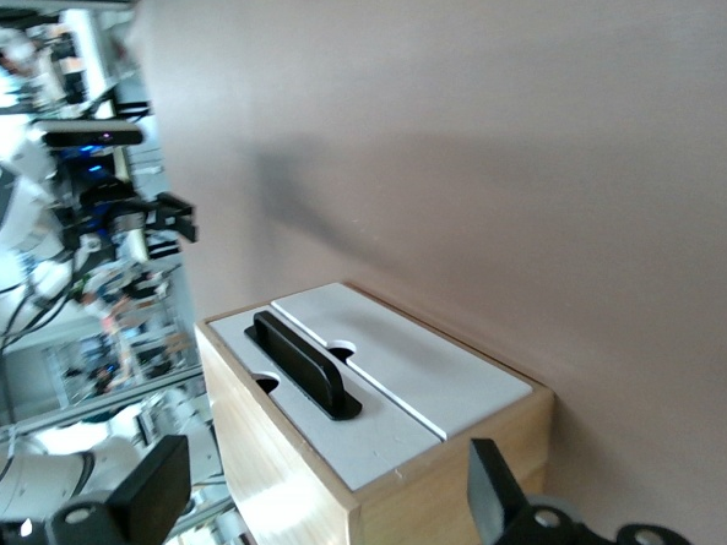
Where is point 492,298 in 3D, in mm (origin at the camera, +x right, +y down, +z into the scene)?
(117, 23, 431)

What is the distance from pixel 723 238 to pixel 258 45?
0.649 metres

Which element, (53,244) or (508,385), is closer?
(508,385)

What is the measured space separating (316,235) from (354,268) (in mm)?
103

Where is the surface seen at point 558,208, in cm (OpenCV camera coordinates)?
(14.5, -4.7, 35.2)

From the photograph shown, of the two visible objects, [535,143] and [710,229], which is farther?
[535,143]

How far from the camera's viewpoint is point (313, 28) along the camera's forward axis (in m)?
0.567

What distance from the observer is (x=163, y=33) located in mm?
1097

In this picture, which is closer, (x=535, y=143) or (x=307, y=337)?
(x=535, y=143)

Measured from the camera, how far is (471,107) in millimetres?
396

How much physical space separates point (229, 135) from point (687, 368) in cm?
82.2

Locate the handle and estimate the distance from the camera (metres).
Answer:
(303,365), 0.415 metres

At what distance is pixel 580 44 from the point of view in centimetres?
30.8

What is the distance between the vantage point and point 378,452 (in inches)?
12.91

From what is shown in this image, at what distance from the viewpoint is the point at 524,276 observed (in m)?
0.395

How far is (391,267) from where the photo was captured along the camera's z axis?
1.826 feet

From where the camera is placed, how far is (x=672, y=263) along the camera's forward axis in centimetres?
29.4

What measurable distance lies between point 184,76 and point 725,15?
103.7cm
